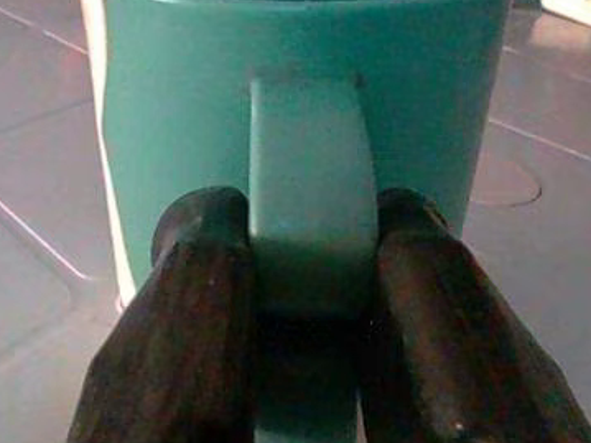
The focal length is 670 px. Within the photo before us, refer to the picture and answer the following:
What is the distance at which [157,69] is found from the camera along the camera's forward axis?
10.4 centimetres

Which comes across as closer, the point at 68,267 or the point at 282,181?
the point at 282,181

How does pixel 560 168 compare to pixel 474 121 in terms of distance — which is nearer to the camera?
pixel 474 121

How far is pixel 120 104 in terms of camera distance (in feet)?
0.38

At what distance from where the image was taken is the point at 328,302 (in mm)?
78

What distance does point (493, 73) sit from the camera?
0.13m

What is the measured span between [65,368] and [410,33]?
0.11 metres

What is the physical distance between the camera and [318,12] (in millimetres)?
93

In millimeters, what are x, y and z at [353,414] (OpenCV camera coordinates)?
(7, 24, 88)

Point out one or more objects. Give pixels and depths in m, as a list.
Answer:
- mug [307, 40]: 0.094 m

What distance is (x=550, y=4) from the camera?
0.51 m

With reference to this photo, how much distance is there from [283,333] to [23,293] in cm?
11.7

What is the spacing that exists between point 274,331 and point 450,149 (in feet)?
0.19

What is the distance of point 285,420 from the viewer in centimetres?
8.8

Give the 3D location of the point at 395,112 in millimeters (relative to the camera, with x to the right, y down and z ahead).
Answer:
(16, -17, 106)

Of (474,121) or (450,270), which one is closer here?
(450,270)

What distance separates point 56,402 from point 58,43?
260 millimetres

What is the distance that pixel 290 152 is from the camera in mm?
83
